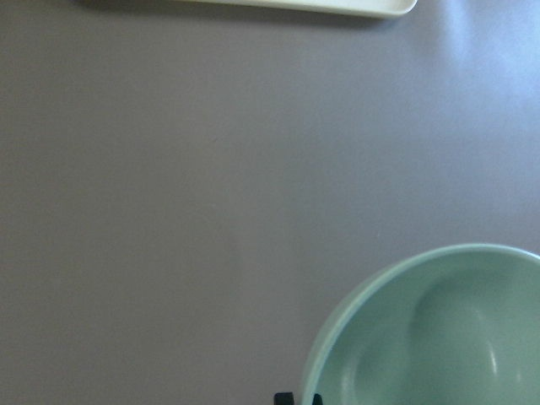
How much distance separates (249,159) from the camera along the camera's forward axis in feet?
0.94

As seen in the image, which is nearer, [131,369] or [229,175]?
[131,369]

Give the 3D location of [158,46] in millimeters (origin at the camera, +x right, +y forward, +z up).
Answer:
(-77, 270, 109)

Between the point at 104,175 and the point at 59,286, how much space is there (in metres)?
0.07

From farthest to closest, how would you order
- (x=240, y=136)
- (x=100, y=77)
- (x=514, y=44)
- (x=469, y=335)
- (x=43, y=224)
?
(x=514, y=44), (x=240, y=136), (x=100, y=77), (x=43, y=224), (x=469, y=335)

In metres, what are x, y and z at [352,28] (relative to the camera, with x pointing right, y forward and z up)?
(0.069, 0.333, 0.150)

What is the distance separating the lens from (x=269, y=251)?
28.4 centimetres

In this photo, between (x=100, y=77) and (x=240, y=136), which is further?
(x=240, y=136)

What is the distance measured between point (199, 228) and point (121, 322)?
76 millimetres

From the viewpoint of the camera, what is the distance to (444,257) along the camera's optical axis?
0.639 feet

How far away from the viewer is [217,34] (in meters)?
0.29

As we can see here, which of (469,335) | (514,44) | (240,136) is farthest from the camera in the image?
(514,44)

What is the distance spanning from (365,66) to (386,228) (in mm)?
138

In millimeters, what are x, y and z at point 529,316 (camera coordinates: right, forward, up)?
(129, 194, -56)

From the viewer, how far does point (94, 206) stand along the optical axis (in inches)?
9.61

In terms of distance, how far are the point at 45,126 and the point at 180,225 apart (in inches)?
3.98

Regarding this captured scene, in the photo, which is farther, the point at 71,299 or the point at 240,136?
the point at 240,136

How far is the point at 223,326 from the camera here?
0.872 ft

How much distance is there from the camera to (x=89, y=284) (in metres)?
0.24

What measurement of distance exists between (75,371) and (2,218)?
0.324 feet

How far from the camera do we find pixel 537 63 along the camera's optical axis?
0.42 meters

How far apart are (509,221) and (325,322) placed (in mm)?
221

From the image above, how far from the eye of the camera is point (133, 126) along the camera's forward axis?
25.8cm
